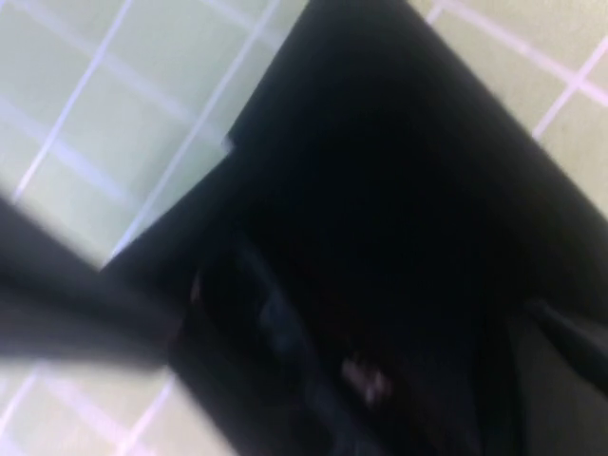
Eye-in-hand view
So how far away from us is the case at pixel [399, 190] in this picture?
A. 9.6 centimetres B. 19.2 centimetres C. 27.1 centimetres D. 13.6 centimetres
B
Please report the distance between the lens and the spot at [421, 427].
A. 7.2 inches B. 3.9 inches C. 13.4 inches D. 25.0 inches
A
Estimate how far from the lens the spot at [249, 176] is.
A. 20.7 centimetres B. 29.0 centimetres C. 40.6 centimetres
A
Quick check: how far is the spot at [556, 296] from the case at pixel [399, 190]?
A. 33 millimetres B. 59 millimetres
B
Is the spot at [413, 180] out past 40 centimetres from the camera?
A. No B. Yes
A
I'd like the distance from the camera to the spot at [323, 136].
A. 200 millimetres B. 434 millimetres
A
